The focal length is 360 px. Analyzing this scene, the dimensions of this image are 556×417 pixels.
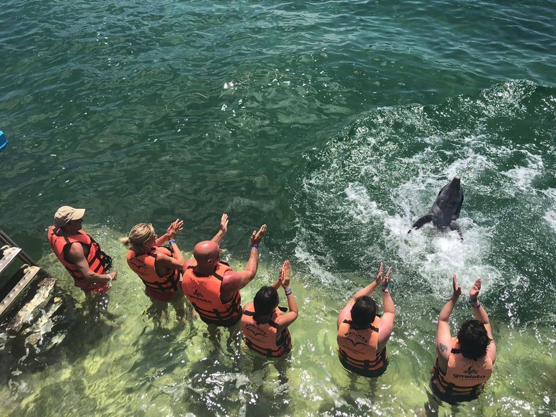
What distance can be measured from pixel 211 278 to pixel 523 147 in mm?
9721

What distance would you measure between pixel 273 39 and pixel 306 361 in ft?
43.8

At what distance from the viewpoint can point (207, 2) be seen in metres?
18.5

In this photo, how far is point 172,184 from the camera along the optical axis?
9984 mm

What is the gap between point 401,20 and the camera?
1628cm

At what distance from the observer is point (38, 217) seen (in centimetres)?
931

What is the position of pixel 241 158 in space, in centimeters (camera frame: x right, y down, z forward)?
(-106, -148, 1062)

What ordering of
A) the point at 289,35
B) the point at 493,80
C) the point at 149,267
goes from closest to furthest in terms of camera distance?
the point at 149,267
the point at 493,80
the point at 289,35

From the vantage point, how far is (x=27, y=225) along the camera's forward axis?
9.16 metres

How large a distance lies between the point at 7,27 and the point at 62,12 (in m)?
2.56

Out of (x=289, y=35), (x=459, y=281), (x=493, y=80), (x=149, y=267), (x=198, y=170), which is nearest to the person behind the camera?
(x=149, y=267)

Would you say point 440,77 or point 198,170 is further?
point 440,77

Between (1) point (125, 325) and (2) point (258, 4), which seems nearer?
(1) point (125, 325)

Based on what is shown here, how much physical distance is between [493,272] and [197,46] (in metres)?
13.5

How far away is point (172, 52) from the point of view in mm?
14781

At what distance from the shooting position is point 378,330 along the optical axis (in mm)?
4805

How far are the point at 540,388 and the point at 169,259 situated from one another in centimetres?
622

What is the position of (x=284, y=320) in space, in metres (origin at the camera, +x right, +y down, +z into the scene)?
(0.08, 1.54, 5.01)

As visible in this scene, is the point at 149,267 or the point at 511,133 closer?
the point at 149,267

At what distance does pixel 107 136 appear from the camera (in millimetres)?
11336

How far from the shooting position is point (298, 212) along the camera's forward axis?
906 cm

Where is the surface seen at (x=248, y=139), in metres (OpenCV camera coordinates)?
(-0.89, -2.12, 11.13)

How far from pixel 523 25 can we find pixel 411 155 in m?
10.1
